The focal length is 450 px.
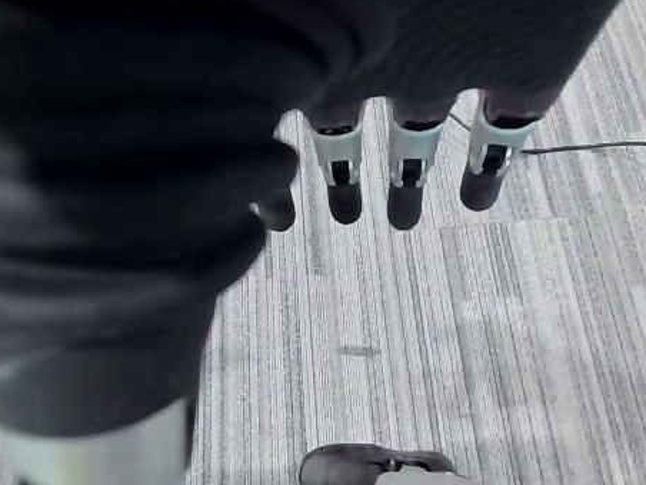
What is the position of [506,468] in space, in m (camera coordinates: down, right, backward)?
(0.288, 0.234, -0.570)

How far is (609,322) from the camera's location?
627mm

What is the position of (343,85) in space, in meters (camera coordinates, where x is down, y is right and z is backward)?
(-0.028, 0.004, -0.081)

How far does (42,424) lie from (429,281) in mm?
621

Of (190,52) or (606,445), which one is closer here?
(190,52)

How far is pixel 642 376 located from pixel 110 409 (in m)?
0.721

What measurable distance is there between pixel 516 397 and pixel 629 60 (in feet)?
1.963

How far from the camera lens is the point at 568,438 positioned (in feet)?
1.899

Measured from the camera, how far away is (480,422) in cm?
59.0

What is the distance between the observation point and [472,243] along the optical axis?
672mm

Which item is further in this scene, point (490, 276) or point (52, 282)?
point (490, 276)

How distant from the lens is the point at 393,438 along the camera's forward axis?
0.578 m

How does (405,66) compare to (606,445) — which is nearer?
(405,66)

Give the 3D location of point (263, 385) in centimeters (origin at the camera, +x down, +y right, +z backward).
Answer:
(18.7, -7.7, -59.1)

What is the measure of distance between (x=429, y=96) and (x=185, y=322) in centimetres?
6.0

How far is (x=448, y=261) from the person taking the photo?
2.174ft

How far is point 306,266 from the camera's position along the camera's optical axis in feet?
2.146

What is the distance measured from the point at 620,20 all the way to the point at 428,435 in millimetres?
774

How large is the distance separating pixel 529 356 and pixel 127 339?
0.653 m

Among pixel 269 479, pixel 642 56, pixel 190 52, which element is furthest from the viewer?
pixel 642 56

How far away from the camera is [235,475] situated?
56.1 cm

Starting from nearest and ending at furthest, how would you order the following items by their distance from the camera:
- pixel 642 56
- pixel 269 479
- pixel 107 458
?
1. pixel 107 458
2. pixel 269 479
3. pixel 642 56

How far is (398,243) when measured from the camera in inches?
26.40
